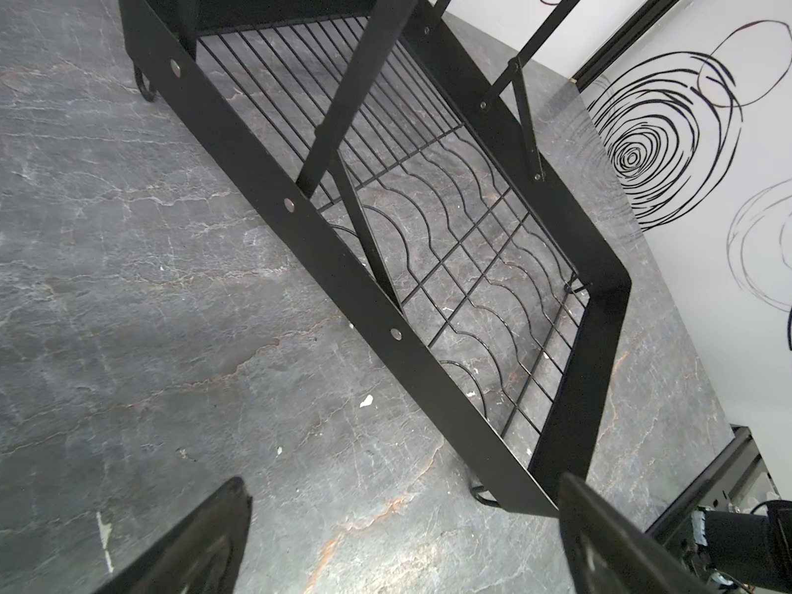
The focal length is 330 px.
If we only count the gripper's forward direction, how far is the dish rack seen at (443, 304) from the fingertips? I'd say 8.3 inches.
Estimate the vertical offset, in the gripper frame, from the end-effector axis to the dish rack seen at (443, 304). It's 2.0 inches down.
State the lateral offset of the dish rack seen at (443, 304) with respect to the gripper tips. Maybe 1.5 inches right.
